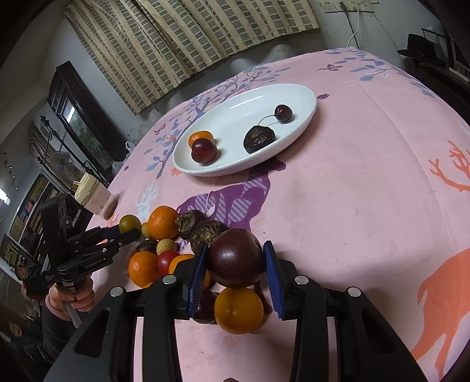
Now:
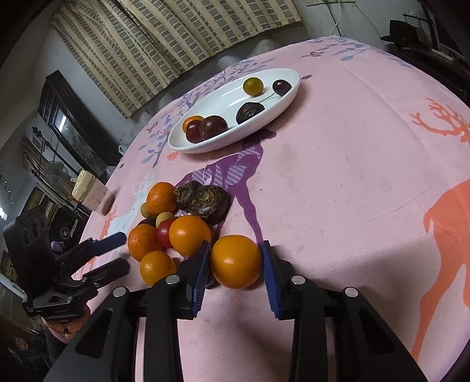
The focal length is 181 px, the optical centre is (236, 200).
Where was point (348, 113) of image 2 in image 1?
[365, 152]
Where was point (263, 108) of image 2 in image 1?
[273, 134]
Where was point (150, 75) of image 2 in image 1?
[161, 73]
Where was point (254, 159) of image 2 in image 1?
[260, 194]
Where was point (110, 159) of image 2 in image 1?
[116, 153]
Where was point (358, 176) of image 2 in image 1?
[365, 233]
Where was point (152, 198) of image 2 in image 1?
[154, 223]
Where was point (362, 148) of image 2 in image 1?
[375, 199]
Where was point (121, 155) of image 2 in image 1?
[128, 151]
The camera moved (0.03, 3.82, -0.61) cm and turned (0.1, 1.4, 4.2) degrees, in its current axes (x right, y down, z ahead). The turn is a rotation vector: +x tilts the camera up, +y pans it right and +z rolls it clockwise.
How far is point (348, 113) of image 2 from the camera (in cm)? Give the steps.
Match in image 1: (365, 152)
Lens distortion: too large to triangulate
Depth by eye ≈ 16.0 cm
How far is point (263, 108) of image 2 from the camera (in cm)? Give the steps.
Match in image 1: (273, 134)
Lens distortion: too large to triangulate
Depth by eye ≈ 21.6 cm
